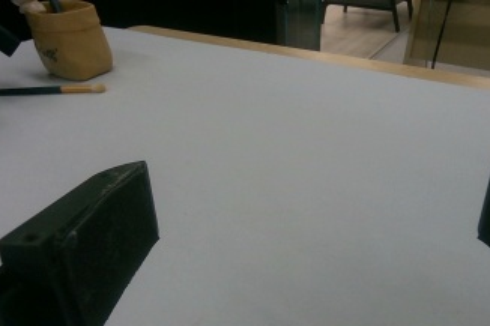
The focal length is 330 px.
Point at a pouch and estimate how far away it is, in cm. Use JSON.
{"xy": [69, 39], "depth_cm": 37.4}
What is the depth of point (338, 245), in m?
0.195
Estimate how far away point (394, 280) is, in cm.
17.5
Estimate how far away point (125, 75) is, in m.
0.415
